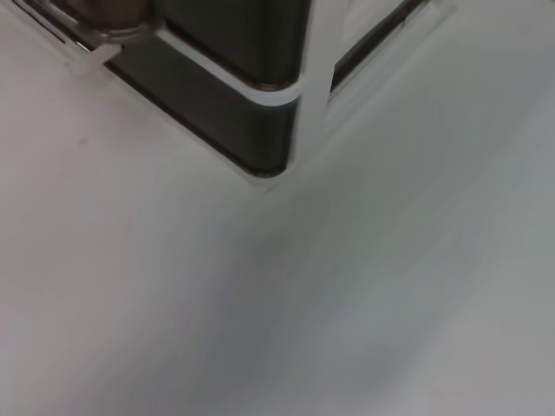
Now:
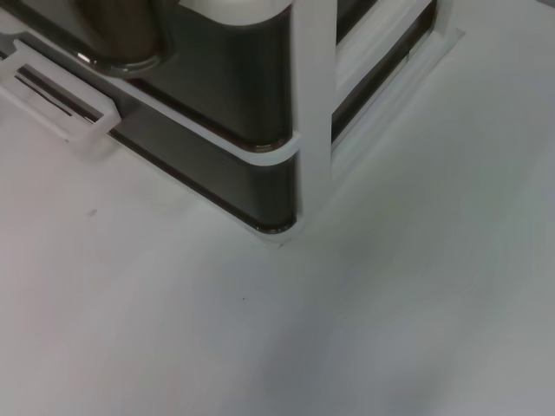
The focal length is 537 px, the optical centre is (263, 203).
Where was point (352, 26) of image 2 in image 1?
out of view
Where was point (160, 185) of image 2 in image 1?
[153, 122]
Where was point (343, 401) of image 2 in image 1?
[316, 336]
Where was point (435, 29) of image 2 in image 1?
[431, 1]
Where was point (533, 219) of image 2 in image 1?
[504, 188]
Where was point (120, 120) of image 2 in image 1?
[119, 50]
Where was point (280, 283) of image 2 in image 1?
[264, 226]
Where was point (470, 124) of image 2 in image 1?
[455, 94]
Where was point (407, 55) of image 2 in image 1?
[403, 21]
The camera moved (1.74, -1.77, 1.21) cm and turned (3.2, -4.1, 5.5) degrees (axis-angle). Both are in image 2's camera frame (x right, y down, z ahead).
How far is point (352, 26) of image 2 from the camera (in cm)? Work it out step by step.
Same point in image 1: out of view, so can't triangulate
Estimated depth ~ 28.2 cm
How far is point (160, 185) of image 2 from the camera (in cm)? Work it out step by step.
Same point in image 1: (153, 122)
Lens distortion: small
Corrected for the turn = (153, 122) rotated by (-3.2, 4.1, -5.5) degrees = (187, 162)
Parallax in x = 187 - 160 = 27 px
Pixels from centre = 187 - 263 = -76 px
Depth = (focal length * move right - pixels from centre * move ahead) / parallax = (537 * 1.74 - (-76) * 1.21) / 27 = (934.38 - (-91.96)) / 27 = 1026.34 / 27 = 38.0 cm
